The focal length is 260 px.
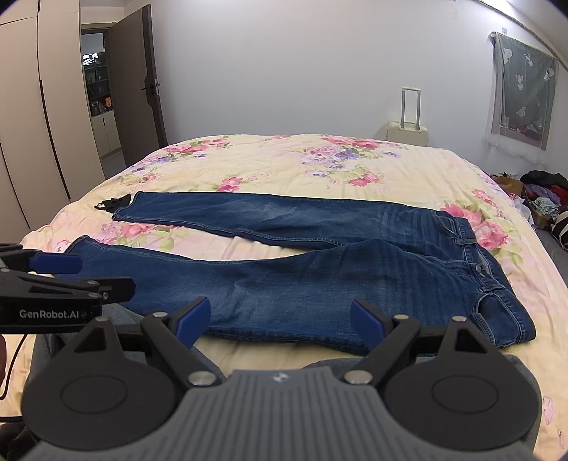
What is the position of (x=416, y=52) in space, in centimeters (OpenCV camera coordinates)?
(114.1, -157.4, 162.0)

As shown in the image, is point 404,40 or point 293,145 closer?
point 293,145

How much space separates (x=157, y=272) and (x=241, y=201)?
32.2cm

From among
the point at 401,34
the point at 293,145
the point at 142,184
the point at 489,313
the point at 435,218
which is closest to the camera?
the point at 489,313

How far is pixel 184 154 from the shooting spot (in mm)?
1198

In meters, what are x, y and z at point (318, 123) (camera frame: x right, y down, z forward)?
(0.338, -1.038, 2.230)

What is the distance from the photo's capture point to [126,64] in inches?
82.32

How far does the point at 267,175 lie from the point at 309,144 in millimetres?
398

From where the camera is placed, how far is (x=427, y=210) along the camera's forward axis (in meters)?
0.624

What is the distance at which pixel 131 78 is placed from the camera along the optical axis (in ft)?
7.118

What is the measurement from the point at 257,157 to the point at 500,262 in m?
0.923

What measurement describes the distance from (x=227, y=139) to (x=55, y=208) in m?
1.432

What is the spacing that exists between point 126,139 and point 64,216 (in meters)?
2.523

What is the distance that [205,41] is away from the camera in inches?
78.36

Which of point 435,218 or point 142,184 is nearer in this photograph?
point 435,218

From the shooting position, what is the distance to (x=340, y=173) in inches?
34.18

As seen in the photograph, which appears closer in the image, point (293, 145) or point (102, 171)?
point (293, 145)

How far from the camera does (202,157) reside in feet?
3.664

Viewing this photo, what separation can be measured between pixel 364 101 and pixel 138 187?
1.958 metres

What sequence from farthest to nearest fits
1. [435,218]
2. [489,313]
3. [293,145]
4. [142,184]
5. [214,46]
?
[214,46]
[293,145]
[142,184]
[435,218]
[489,313]

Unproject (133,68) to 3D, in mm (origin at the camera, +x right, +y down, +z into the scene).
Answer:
(-1596, -1830, 2092)

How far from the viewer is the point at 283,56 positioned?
1.955 meters

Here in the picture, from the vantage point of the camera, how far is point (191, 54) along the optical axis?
2.082 metres
